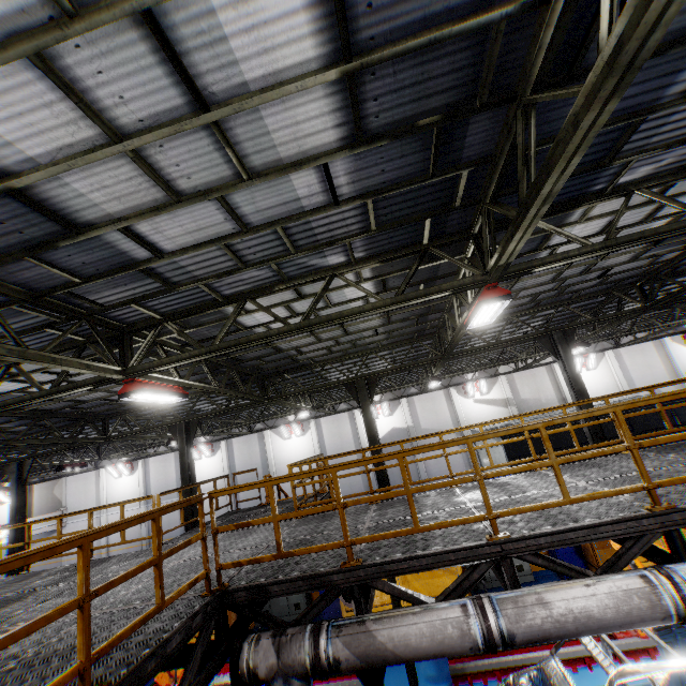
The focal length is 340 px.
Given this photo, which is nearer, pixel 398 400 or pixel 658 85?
pixel 658 85

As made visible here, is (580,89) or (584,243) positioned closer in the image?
(580,89)

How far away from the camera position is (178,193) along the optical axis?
14.1 ft

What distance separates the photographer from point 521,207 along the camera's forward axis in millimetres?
4414

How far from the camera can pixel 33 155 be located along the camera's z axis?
344cm

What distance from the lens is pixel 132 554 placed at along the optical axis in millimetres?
8883

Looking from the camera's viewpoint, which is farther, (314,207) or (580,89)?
(314,207)

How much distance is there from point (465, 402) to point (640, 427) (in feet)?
38.6

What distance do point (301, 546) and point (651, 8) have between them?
24.8 ft

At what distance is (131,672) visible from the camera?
3258mm

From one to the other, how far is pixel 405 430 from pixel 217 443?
53.8 feet

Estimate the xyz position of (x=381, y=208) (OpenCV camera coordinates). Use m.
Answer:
(0.60, -2.14, 5.45)

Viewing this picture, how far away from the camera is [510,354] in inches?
984

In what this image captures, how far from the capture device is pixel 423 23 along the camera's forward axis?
10.00 ft

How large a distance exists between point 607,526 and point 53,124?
752cm

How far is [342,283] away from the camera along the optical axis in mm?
7770

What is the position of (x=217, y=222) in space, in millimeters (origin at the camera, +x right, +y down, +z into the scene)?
(-1816, -1739, 4945)

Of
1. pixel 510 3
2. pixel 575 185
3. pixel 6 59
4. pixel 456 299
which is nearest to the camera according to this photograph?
pixel 6 59

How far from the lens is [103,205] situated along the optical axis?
4.21 m

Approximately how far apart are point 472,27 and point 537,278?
863 centimetres

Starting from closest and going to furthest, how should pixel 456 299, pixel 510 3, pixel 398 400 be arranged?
1. pixel 510 3
2. pixel 456 299
3. pixel 398 400

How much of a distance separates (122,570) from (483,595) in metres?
7.42

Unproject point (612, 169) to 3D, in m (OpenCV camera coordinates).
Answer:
(4.56, -2.93, 5.80)
